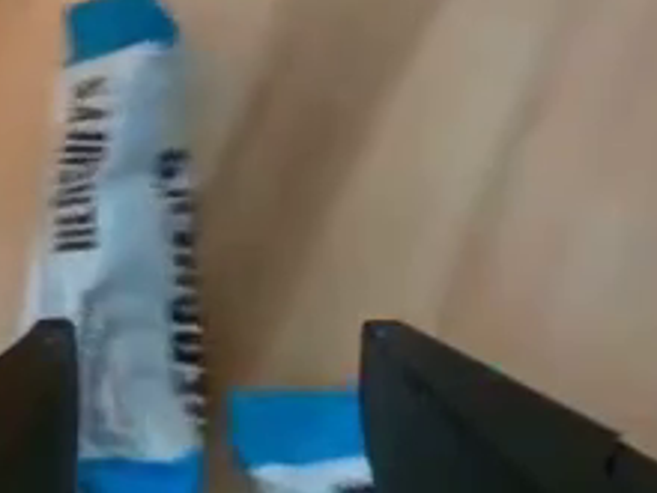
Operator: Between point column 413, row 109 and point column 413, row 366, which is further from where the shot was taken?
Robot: point column 413, row 109
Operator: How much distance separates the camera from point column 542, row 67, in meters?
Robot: about 0.167 m
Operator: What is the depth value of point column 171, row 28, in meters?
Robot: about 0.157 m
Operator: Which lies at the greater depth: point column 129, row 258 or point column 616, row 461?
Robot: point column 129, row 258
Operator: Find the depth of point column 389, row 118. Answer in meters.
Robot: about 0.169 m
